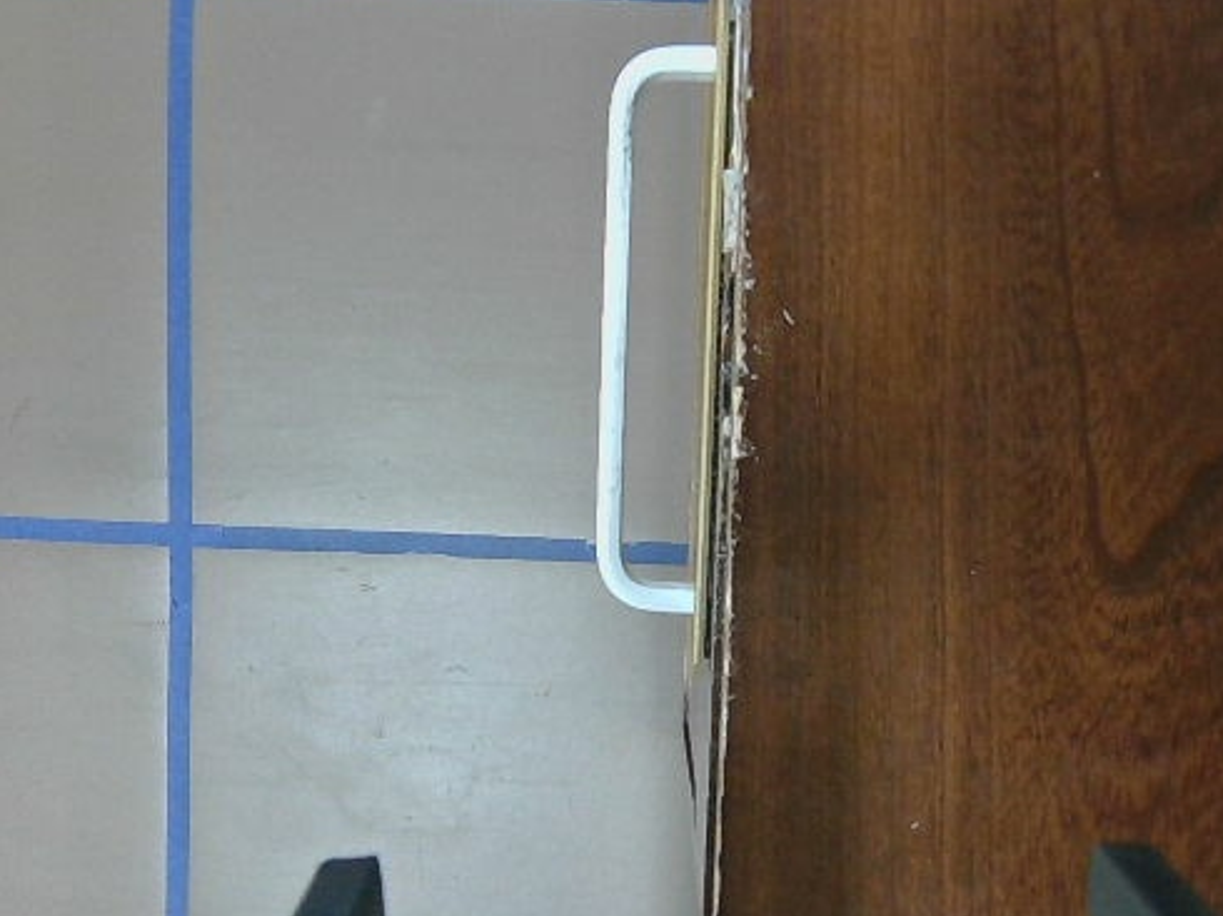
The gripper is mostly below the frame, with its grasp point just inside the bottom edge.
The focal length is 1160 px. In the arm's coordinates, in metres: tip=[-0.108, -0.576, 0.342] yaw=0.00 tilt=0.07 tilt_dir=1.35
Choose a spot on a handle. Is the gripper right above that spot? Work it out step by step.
Handle: at (672, 63)
Spot straight below the gripper: (660, 559)
Error right in the image ~ 0.002 m
Error up in the image ~ 0.166 m
Image right, in the arm's axes = (cos(yaw), sin(yaw)) = (cos(0.00), sin(0.00)) = (1.000, 0.000)
Image up, in the arm's axes = (-sin(yaw), cos(yaw)) = (0.000, 1.000)
Move = error right * image right + error up * image up = 0.002 * (1.000, 0.000) + 0.166 * (0.000, 1.000) = (0.002, 0.166) m
Goal = tip + move = (-0.108, -0.576) + (0.002, 0.166) = (-0.106, -0.410) m
Distance to move = sqrt(0.002**2 + 0.166**2) = 0.166 m
Lined up (within 0.02 m)? 0.166 >= 0.02, so no
